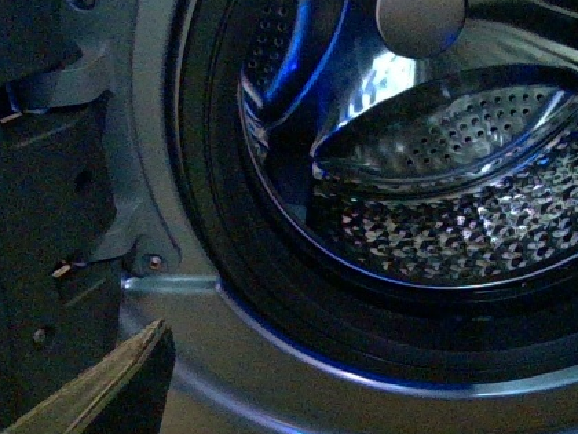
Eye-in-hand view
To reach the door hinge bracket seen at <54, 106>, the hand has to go left.
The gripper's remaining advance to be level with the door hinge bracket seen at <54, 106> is 0.155 m.
